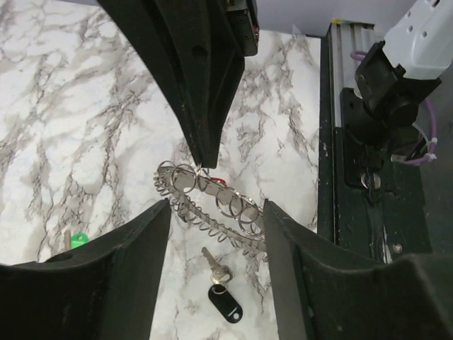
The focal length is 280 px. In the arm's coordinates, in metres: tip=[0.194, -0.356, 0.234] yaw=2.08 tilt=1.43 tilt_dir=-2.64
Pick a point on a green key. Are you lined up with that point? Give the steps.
Green key: pixel (79, 237)
Where the gripper would land if it went straight down: (220, 283)
Offset right in the image ≈ -0.181 m
Offset up in the image ≈ 0.054 m
Image right, in the arm's axes = (cos(yaw), sin(yaw)) = (cos(2.08), sin(2.08)) = (-0.487, 0.873)
Image up, in the arm's axes = (-sin(yaw), cos(yaw)) = (-0.873, -0.487)
Move = offset right * image right + offset up * image up = -0.181 * (-0.487, 0.873) + 0.054 * (-0.873, -0.487) = (0.041, -0.184) m
Target = tip + move = (0.194, -0.356) + (0.041, -0.184) = (0.235, -0.540) m
Distance to move = sqrt(0.041^2 + (-0.184)^2) = 0.189 m
Lined up (within 0.02 m)? 0.189 >= 0.02, so no
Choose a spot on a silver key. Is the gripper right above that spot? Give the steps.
Silver key: pixel (221, 275)
Where the gripper would land if it went straight down: (220, 283)
Offset right in the image ≈ 0.000 m
Offset up in the image ≈ 0.009 m
Image right, in the arm's axes = (cos(yaw), sin(yaw)) = (cos(2.08), sin(2.08)) = (-0.487, 0.873)
Image up, in the arm's axes = (-sin(yaw), cos(yaw)) = (-0.873, -0.487)
Move = offset right * image right + offset up * image up = 0.000 * (-0.487, 0.873) + 0.009 * (-0.873, -0.487) = (-0.008, -0.004) m
Target = tip + move = (0.194, -0.356) + (-0.008, -0.004) = (0.186, -0.360) m
Distance to move = sqrt((-0.008)^2 + (-0.004)^2) = 0.009 m
Lined up (within 0.02 m)? 0.009 < 0.02, so yes
